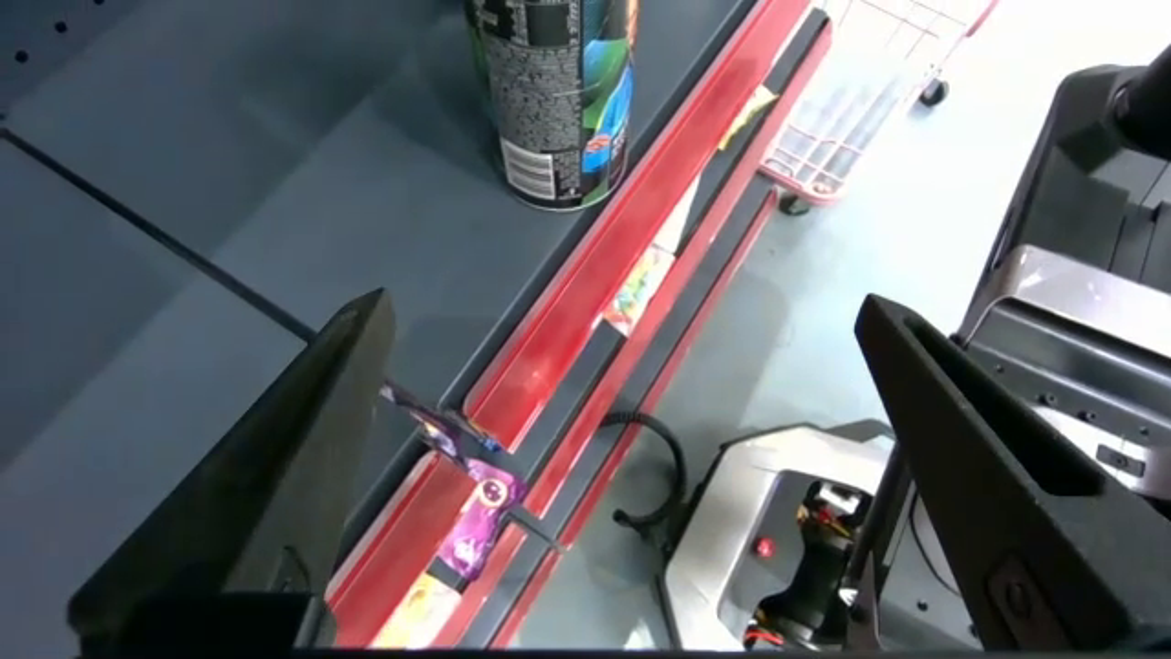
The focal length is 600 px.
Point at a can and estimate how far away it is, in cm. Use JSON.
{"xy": [551, 44], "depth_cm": 21.1}
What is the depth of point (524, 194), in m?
0.293
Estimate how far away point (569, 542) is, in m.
1.033
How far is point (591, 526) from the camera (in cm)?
108.8
